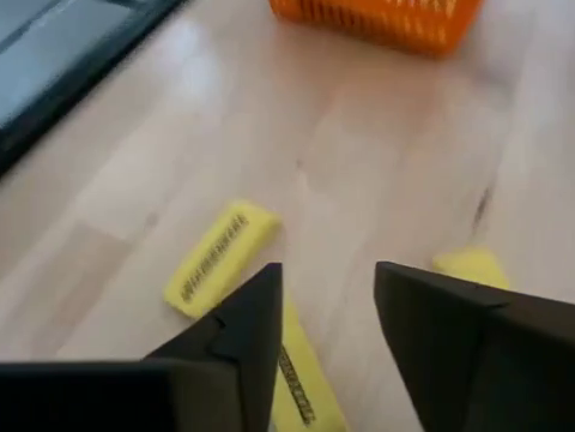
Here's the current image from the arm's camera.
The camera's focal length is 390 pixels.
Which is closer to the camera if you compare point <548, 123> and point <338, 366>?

Point <338, 366>.

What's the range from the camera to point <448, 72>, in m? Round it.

Approx. 0.23 metres.

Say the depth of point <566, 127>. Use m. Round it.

Approx. 0.20 metres.

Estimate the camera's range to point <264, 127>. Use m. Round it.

Approx. 0.21 metres.

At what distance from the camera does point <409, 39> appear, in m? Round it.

Approx. 0.23 metres.

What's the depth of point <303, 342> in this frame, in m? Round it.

Approx. 0.14 metres.

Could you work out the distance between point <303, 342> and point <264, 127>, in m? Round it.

Approx. 0.12 metres.

